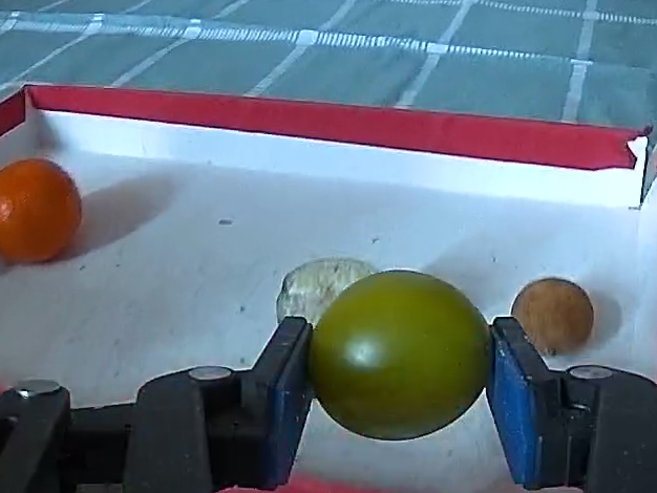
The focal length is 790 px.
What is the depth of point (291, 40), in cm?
52.1
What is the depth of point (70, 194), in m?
0.30
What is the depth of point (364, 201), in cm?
33.1
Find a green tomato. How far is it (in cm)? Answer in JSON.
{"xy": [397, 361], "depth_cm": 12.2}
